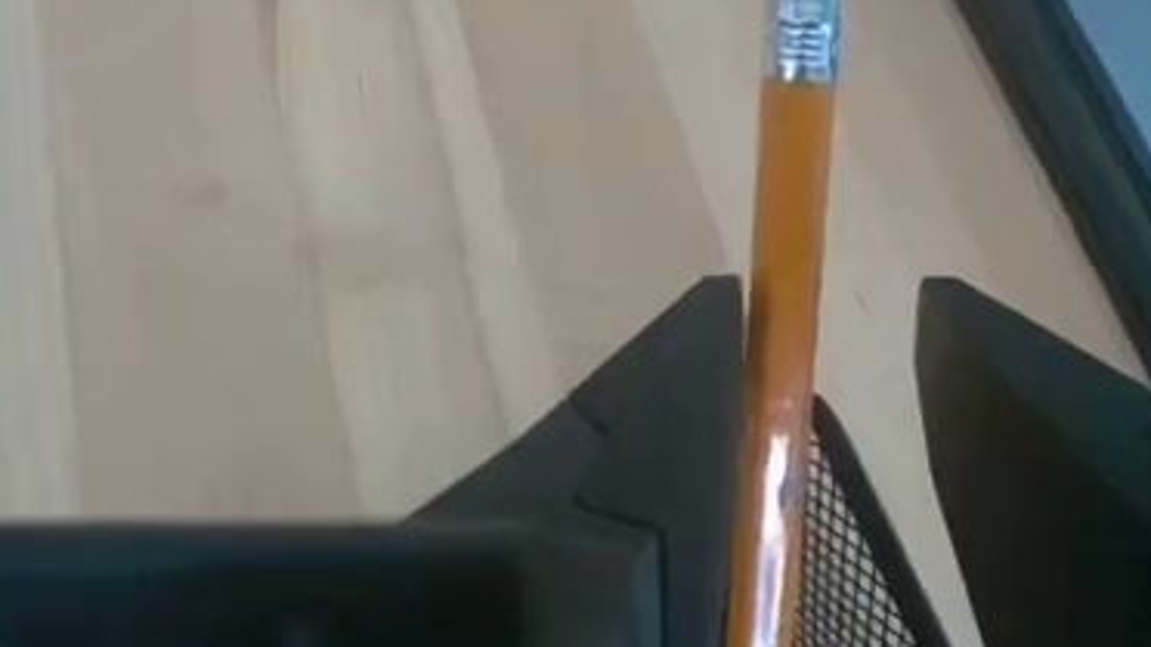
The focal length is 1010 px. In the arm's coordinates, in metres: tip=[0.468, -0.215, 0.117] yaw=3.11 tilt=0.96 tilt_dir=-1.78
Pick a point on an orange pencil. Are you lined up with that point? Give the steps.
Orange pencil: pixel (790, 212)
Spot straight below the gripper: (631, 577)
Offset right in the picture ~ -0.006 m (measured parallel to the ground, though from here the point appears right of the landing spot)
Offset up in the picture ~ 0.011 m
Picture right, in the arm's axes = (cos(yaw), sin(yaw)) = (cos(3.11), sin(3.11)) = (-1.000, 0.032)
Picture up, in the arm's axes = (-sin(yaw), cos(yaw)) = (-0.032, -1.000)
Move = offset right * picture right + offset up * picture up = -0.006 * (-1.000, 0.032) + 0.011 * (-0.032, -1.000) = (0.006, -0.011) m
Goal = tip + move = (0.468, -0.215) + (0.006, -0.011) = (0.474, -0.226) m
Length of the move = sqrt(0.006**2 + (-0.011)**2) = 0.013 m
Lined up (within 0.02 m)? 0.013 < 0.02, so yes
